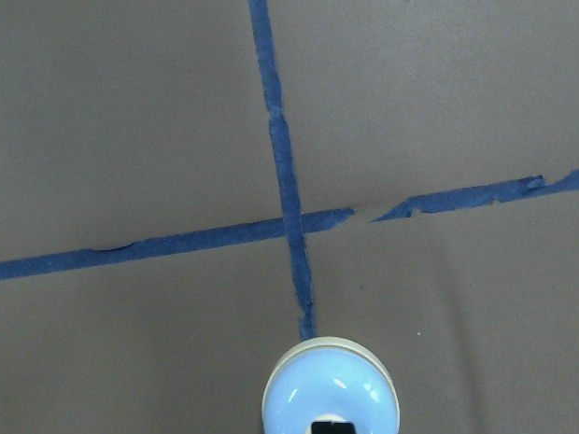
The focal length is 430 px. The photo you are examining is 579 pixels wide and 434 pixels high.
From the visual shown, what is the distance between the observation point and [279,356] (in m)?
0.219

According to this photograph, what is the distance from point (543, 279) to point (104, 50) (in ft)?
0.859

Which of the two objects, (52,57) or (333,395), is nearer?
(333,395)

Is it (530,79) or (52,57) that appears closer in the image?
(530,79)

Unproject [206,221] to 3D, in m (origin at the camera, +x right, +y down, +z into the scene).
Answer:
(-0.044, 0.002, 0.229)

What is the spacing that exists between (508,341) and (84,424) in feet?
0.722

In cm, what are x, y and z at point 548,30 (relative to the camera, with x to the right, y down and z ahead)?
(13.2, -9.5, 21.8)

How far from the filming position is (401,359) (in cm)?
21.3

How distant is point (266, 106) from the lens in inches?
9.07

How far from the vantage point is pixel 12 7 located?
0.829 ft

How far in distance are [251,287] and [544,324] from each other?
5.67 inches

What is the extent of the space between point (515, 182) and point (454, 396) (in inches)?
4.29

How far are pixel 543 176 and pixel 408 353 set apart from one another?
110 mm

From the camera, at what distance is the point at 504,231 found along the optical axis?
0.212 metres

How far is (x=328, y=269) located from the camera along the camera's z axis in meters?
0.220

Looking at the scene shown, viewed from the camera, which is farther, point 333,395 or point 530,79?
point 530,79

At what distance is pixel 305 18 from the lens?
232 millimetres

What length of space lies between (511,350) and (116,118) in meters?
0.237

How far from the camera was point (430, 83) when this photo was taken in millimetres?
222

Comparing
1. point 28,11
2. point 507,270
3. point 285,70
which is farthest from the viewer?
point 28,11

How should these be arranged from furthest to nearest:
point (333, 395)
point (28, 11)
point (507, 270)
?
point (28, 11)
point (507, 270)
point (333, 395)

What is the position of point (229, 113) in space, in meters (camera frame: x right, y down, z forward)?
(-0.032, -0.056, 0.232)

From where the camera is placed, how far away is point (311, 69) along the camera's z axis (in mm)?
229
